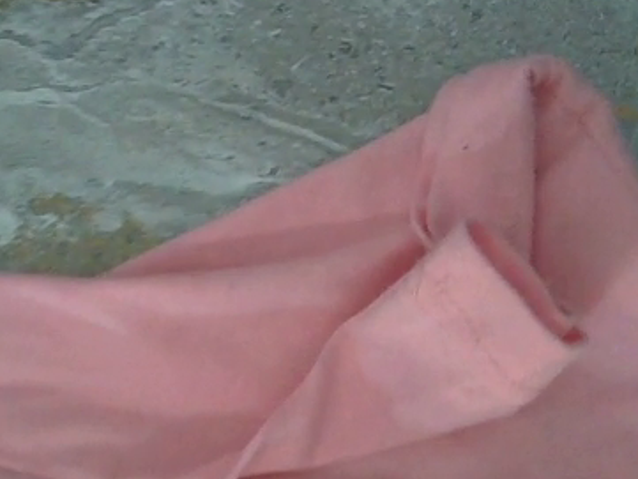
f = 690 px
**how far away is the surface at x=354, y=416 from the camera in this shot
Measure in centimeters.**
approximately 17.7cm

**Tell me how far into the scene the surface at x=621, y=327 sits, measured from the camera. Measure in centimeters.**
approximately 16.7cm

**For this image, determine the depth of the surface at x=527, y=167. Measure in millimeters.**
approximately 172mm

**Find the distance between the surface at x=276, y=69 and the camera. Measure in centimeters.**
approximately 19.4cm

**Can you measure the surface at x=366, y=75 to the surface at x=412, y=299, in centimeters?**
approximately 6.6cm

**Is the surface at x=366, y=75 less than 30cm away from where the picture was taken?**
yes

